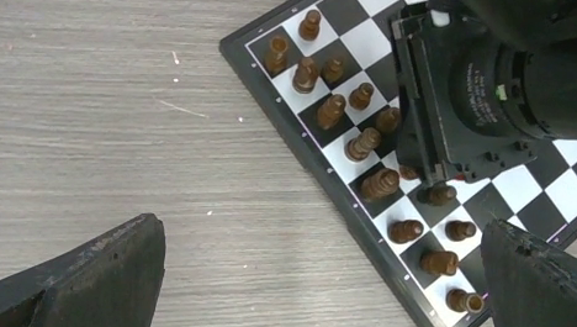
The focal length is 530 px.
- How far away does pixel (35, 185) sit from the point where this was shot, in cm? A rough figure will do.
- 38 centimetres from the camera.
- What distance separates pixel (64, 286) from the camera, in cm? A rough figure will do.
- Close to 10 centimetres.
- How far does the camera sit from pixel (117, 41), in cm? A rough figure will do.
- I'd estimate 40 centimetres.
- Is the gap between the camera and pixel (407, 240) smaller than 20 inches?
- yes
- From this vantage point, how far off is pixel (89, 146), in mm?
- Roughly 387 millimetres from the viewpoint.
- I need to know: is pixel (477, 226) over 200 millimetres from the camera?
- yes
